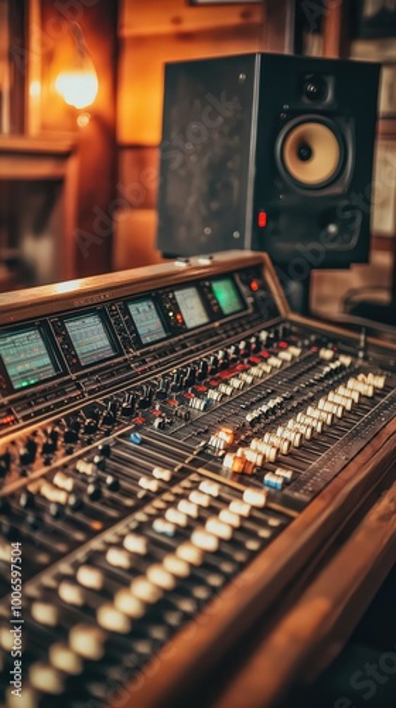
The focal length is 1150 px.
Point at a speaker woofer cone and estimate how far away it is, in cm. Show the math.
Pixel: (310, 152)
Opposite edges: (304, 116), (317, 187)
Apparent size = √((317 − 304)² + (187 − 116)²) = 72 px
True size ≈ 12.9 cm
Distance = focal length × true size / apparent size = 1150 × 12.9 / 72 = 206.0 cm
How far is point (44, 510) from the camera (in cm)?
136.2
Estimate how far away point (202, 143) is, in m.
2.114
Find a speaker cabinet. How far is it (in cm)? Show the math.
Pixel: (268, 159)
Opposite edges: (160, 162), (372, 156)
Apparent size = √((372 − 160)² + (162 − 156)²) = 212 px
True size ≈ 38.3 cm
Distance = focal length × true size / apparent size = 1150 × 38.3 / 212 = 207.8 cm
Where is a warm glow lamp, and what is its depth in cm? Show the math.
Pixel: (78, 75)
Opposite edges: (78, 24), (78, 108)
Apparent size = 108 − 24 = 84 px
True size ≈ 20.0 cm
Distance = focal length × true size / apparent size = 1150 × 20.0 / 84 = 273.8 cm
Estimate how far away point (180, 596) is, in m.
1.291
